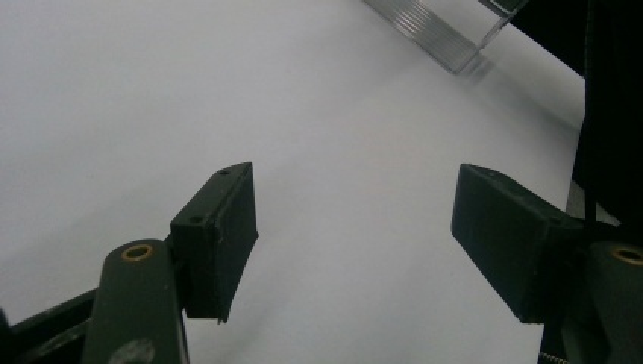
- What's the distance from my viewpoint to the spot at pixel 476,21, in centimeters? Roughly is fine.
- 43 centimeters
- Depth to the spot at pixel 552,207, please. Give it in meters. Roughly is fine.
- 0.08 meters
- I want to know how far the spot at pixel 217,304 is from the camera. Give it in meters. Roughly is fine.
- 0.07 meters
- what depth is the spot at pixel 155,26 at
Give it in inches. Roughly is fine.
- 9 inches
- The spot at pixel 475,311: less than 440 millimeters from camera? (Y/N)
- Y
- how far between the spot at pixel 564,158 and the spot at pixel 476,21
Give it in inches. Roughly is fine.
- 8 inches
